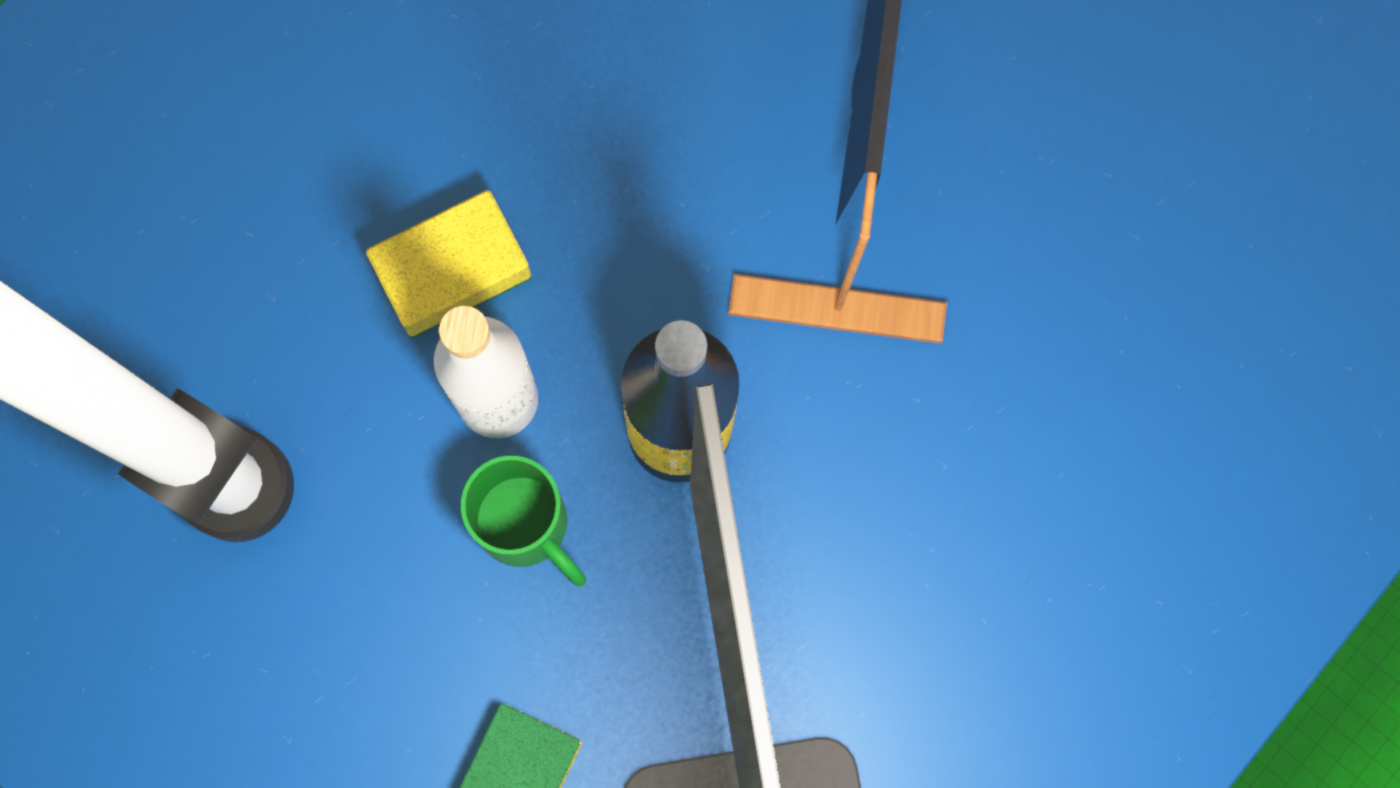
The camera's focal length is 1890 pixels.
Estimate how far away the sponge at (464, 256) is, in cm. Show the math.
Actual size ≈ 10.0 cm
Edges: (388, 294), (511, 233)
Size in pixels = √((511 - 388)² + (294 - 233)²) = 137 px
Distance = focal length · actual size / size in pixels = 1890 · 10.0 / 137 = 138.0 cm
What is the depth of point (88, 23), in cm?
144.6
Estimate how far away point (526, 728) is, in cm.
131.6
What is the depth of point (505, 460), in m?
1.30
